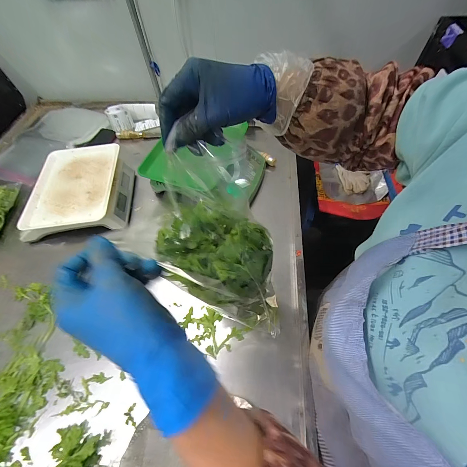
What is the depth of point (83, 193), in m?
0.619
